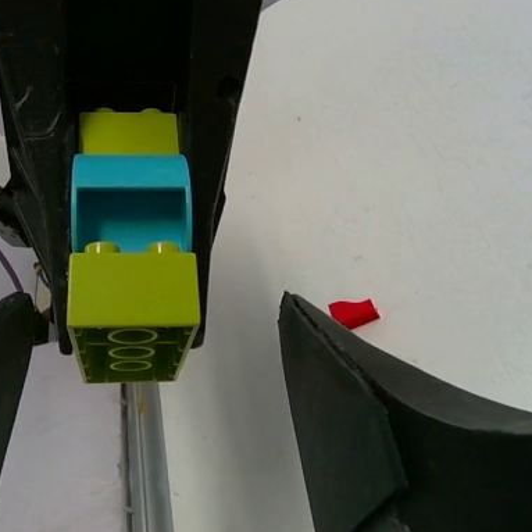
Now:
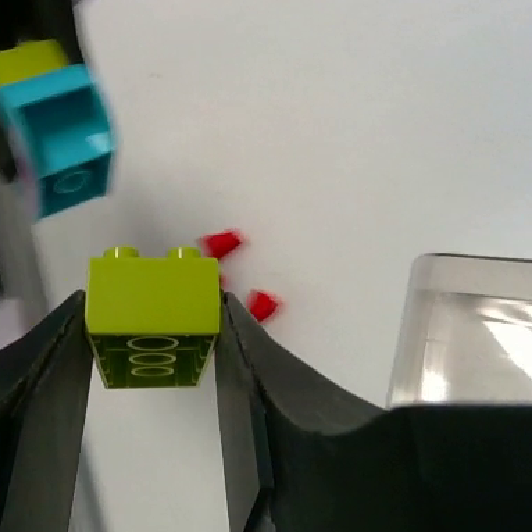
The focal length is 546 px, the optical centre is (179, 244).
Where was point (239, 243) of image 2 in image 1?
[375, 322]
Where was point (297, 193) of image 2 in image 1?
[453, 282]
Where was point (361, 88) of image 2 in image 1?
out of view
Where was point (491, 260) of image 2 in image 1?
out of view
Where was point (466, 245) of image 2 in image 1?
out of view
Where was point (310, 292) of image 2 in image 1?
hidden
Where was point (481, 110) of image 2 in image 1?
out of view
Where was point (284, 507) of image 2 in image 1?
on the gripper
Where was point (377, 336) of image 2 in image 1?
out of view
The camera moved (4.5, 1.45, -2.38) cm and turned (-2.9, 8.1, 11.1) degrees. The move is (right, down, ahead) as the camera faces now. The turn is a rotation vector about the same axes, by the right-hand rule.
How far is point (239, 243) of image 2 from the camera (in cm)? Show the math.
Same point in image 1: (375, 322)
Lens distortion: small
With the camera's turn undone = (375, 322) rotated by (2.9, -8.1, -11.1) degrees = (299, 261)
Parallax in x = 299 - 239 = 60 px
Pixels from centre = 299 - 179 = 120 px
Depth = (focal length * move right - pixels from centre * move ahead) / parallax = (546 * 4.5 - 120 * (-2.38)) / 60 = (2457 - (-285.6)) / 60 = 2742.6 / 60 = 45.7 cm
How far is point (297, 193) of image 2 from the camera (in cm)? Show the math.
Same point in image 1: (453, 282)
Lens distortion: small
With the camera's turn undone = (453, 282) rotated by (2.9, -8.1, -11.1) degrees = (362, 210)
Parallax in x = 362 - 297 = 65 px
Pixels from centre = 362 - 179 = 183 px
Depth = (focal length * move right - pixels from centre * move ahead) / parallax = (546 * 4.5 - 183 * (-2.38)) / 65 = (2457 - (-435.54)) / 65 = 2892.54 / 65 = 44.5 cm
